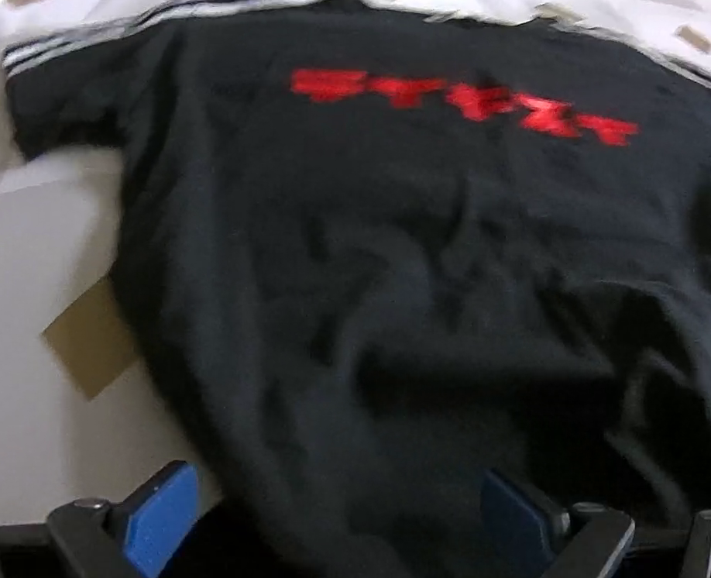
Compute the depth of the point at <702, 194> in camera coordinates. Report lengths in centimeters. A rough figure will do. Answer in a sentence. It's roughly 32 cm from the lens.
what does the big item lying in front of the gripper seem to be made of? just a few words some kind of fabric
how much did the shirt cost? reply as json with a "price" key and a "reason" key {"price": null, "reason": "can't tell the price from a photo"}
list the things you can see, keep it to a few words t-shirt, tan patches, pale surface, gripper fingers
From the camera, how far is the black T-shirt @ <412, 235>? Report lengths in centimeters. A rough figure will do. Tell me briefly. Somewhere near 27 cm.
Do you think the point at <356, 19> or the point at <184, 379> is closer to the camera? Answer in a sentence. I'd say the point at <184, 379>.
